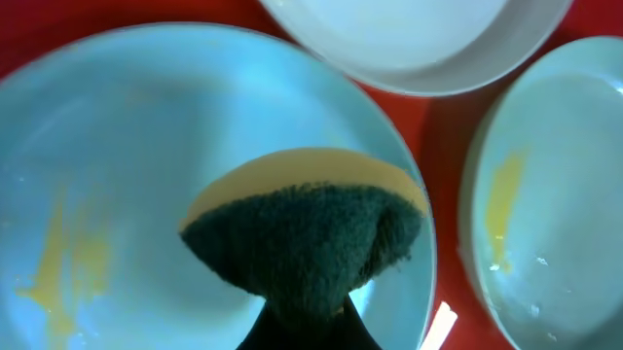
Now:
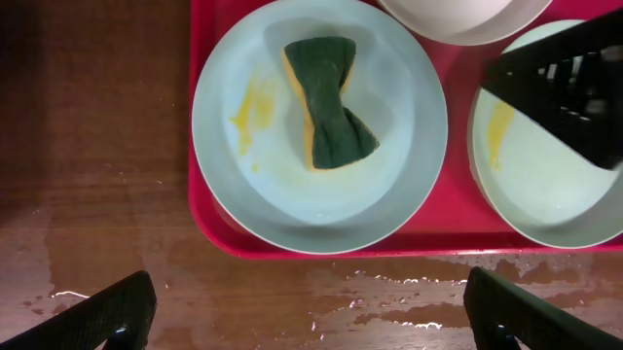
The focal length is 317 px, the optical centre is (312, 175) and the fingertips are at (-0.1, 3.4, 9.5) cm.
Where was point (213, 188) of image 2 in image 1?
out of view
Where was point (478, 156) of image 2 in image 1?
[477, 253]
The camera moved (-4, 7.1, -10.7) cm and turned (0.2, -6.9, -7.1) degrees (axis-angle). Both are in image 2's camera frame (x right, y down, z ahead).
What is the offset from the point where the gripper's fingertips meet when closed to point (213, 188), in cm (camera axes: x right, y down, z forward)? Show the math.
In image 1: out of view, so can't triangulate
Estimated depth ≈ 21.8 cm
Right of the camera = (x - centre x) * depth / focal length = (213 - 312) * 21.8 / 317 = -6.8 cm
Down from the camera = (y - centre y) * depth / focal length = (188 - 175) * 21.8 / 317 = 0.9 cm
Offset = (right, down, depth) - fingertips = (-6.8, 0.9, 21.8) - (-0.1, 3.4, 9.5) = (-6.7, -2.5, 12.3) cm
Would the fingertips close on that exact spot? no
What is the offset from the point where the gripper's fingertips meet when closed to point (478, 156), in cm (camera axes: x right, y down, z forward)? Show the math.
In image 1: (477, 253)
Lens distortion: small
With the camera's turn undone = (477, 253) rotated by (-0.2, 6.9, 7.1) degrees = (517, 284)
Parallax in y = 284 - 156 = 128 px
Pixels from centre = 284 - 175 = 109 px
Depth = (focal length * move down - pixels from centre * move ahead) / parallax = (317 * 7.1 - 109 * (-10.7)) / 128 = (2250.7 - (-1166.3)) / 128 = 3417 / 128 = 26.7 cm
Right of the camera ≈ 14.1 cm
Down from the camera ≈ -1.7 cm
Offset = (right, down, depth) - fingertips = (14.1, -1.7, 26.7) - (-0.1, 3.4, 9.5) = (14.2, -5.1, 17.2) cm
Would the fingertips close on that exact spot? no
